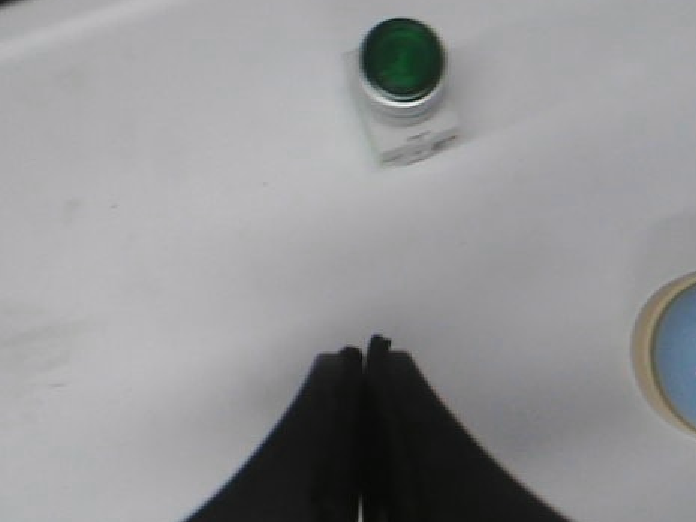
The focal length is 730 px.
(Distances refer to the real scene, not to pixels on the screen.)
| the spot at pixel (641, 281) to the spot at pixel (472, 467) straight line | 22.3 cm |
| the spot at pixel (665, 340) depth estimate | 26.2 cm |
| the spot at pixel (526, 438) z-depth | 28.1 cm |
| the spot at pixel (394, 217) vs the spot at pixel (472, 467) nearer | the spot at pixel (472, 467) |
